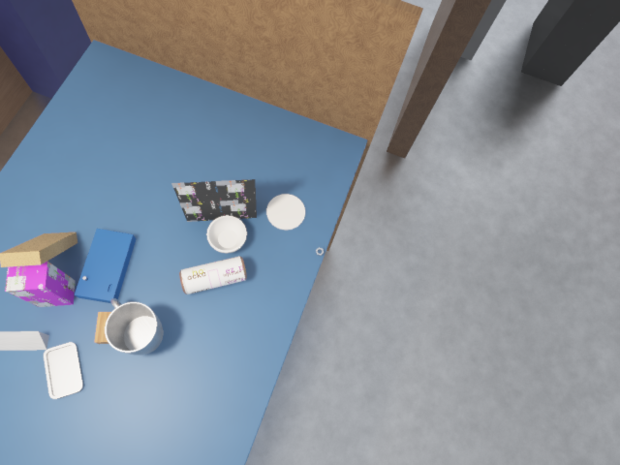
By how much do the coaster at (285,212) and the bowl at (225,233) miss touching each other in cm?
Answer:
6.7
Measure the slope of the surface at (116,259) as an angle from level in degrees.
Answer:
0
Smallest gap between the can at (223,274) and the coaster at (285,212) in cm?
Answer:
11.1
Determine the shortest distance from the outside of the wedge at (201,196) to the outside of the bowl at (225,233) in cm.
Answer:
0.7
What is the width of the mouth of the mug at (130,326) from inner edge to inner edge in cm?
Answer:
8.9
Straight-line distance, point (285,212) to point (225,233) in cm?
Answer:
14.5
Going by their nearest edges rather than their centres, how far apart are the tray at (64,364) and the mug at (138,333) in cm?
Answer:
8.6
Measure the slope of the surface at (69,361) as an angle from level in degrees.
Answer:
1
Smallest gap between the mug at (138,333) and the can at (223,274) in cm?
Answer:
7.1
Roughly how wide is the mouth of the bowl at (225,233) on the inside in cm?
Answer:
7.7
